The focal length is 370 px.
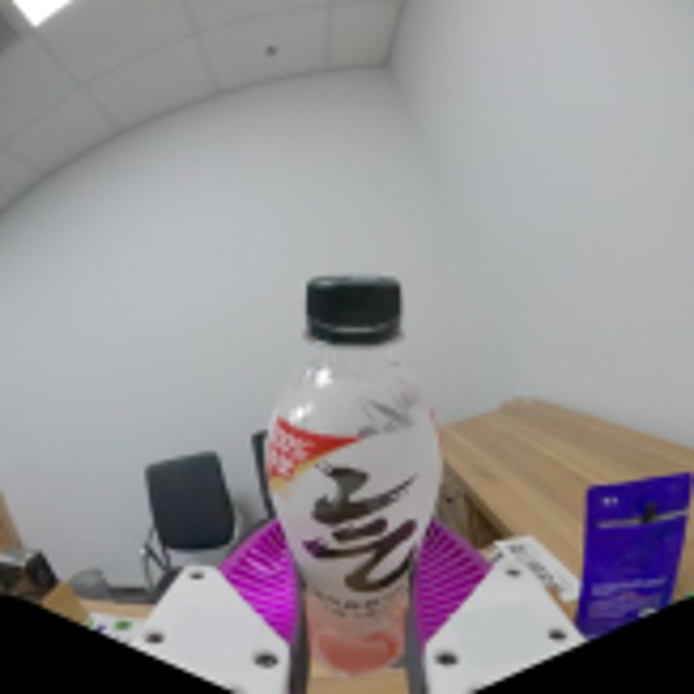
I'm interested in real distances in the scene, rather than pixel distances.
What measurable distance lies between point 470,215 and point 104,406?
1892 mm

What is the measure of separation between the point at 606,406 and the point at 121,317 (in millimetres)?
1960

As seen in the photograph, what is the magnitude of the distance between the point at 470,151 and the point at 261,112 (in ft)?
3.483

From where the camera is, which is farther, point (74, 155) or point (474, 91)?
point (74, 155)

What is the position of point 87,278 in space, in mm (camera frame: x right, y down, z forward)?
(-1320, -368, 1529)

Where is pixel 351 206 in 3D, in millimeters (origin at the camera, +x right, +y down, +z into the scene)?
(17, -635, 1599)

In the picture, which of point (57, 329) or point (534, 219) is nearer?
point (534, 219)

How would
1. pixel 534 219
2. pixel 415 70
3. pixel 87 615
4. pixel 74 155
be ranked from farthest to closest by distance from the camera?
pixel 74 155
pixel 415 70
pixel 534 219
pixel 87 615

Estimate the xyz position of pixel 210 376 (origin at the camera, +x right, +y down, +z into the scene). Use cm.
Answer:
(-60.1, 12.5, 156.4)

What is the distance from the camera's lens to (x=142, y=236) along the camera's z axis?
154.6 centimetres

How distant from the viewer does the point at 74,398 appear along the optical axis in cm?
152.4

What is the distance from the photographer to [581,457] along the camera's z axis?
685 millimetres

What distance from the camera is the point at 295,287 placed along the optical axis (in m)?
1.584

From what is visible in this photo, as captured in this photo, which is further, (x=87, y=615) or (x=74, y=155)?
(x=74, y=155)

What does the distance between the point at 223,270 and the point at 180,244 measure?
10.16 inches

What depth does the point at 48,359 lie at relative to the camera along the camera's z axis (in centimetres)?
151.5

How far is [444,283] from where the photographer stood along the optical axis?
5.289 ft

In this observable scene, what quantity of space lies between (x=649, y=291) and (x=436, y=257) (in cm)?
107.1

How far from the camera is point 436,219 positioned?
1616 mm

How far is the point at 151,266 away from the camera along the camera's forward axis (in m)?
1.550

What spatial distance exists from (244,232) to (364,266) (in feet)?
1.822

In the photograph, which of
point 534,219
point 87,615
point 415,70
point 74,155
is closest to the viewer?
point 87,615

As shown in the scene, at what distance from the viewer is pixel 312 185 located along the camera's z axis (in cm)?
159.0
